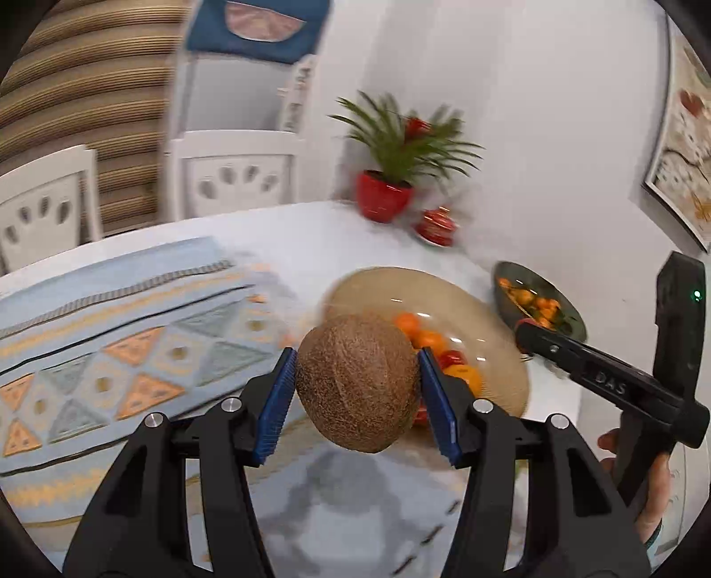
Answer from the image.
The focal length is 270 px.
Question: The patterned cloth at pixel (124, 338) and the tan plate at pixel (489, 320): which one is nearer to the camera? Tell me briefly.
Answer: Closer: the patterned cloth

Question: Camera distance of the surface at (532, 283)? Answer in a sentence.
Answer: The camera is 57.6 centimetres from the surface at (532, 283).

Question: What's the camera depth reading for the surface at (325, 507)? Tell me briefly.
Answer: 17.2 centimetres.

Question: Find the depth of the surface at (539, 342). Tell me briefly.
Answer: 16.0 centimetres or so.

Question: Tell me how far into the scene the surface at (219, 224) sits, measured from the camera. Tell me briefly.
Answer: About 49.3 centimetres from the camera.

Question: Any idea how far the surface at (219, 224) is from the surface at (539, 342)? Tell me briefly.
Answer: Straight line: 54.7 centimetres.

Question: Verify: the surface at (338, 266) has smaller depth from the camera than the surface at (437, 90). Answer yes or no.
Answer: Yes.

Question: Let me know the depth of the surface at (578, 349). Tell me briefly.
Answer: About 12.2 centimetres from the camera.

